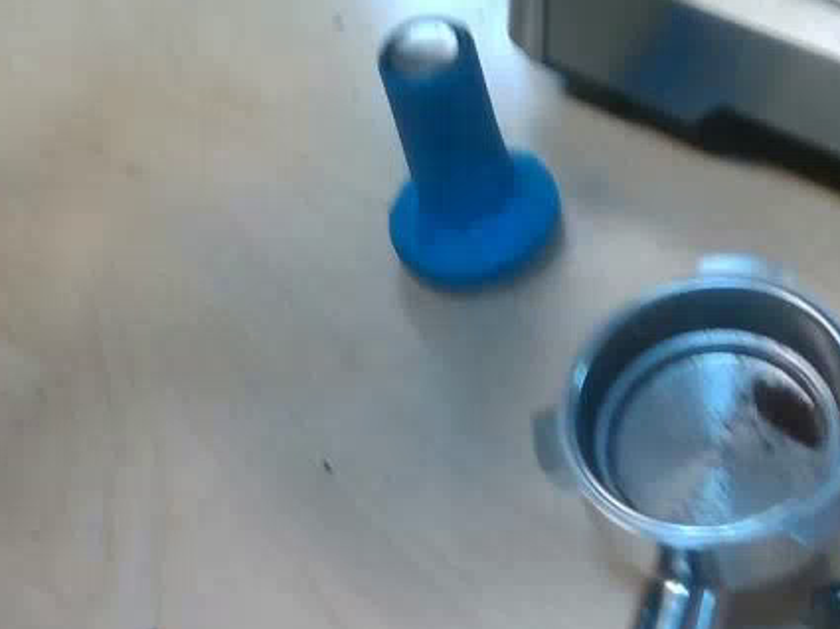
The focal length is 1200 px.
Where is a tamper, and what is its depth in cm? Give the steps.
Pixel: (461, 157)
Endpoints: (461, 23), (480, 287)
Size in pixels = √((480 − 461)² + (287 − 23)²) = 265 px
True size ≈ 7.0 cm
Depth = focal length × true size ÷ size in pixels = 1200 × 7.0 ÷ 265 = 31.7 cm
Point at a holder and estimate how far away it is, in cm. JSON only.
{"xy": [716, 424], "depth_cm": 25.1}
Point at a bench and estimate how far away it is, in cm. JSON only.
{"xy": [115, 325], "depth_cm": 37.2}
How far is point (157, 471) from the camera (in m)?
0.336
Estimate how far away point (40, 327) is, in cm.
37.9
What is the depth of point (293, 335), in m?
0.354
